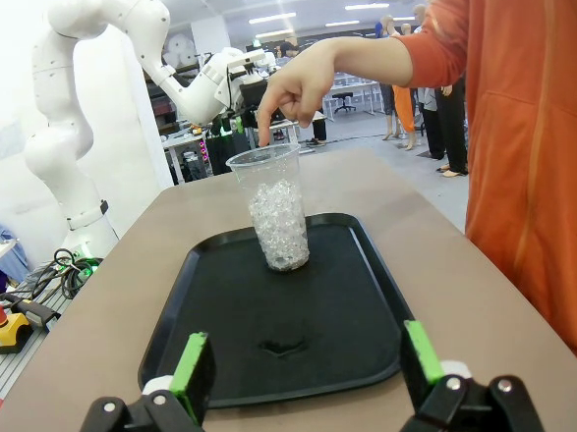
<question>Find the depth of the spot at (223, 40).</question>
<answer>5267 mm</answer>
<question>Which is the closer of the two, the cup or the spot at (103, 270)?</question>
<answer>the cup</answer>
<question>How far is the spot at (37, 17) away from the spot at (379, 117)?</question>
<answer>5177 mm</answer>
